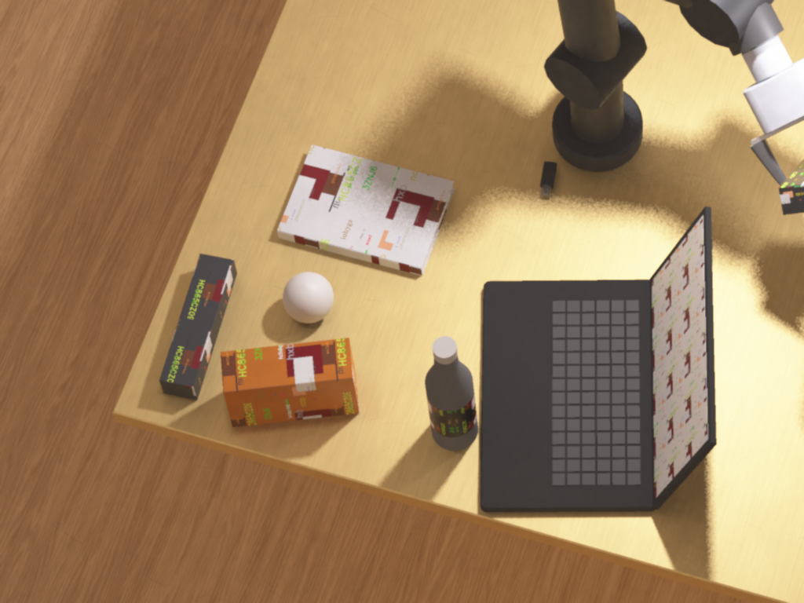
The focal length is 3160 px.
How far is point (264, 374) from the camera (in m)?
3.983
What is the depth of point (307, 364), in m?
3.985
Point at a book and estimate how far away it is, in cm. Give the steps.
Position in the image: (366, 210)
Edges: (294, 190), (439, 229)
Apparent span = sqrt((439 - 294)^2 + (229 - 190)^2) = 150 px
Physical span ≈ 20.3 cm
Distance = focal length * physical span / apparent span = 3160 * 20.3 / 150 = 427.7 cm
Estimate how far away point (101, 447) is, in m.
4.891
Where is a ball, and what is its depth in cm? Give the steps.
Position in the image: (308, 297)
Edges: (290, 279), (325, 315)
Apparent span = sqrt((325 - 290)^2 + (315 - 279)^2) = 50 px
Physical span ≈ 6.5 cm
Distance = focal length * physical span / apparent span = 3160 * 6.5 / 50 = 410.8 cm
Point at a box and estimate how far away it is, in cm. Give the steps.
Position in the image: (198, 327)
Edges: (176, 395), (220, 258)
Apparent span = sqrt((220 - 176)^2 + (395 - 258)^2) = 144 px
Physical span ≈ 19.6 cm
Distance = focal length * physical span / apparent span = 3160 * 19.6 / 144 = 430.1 cm
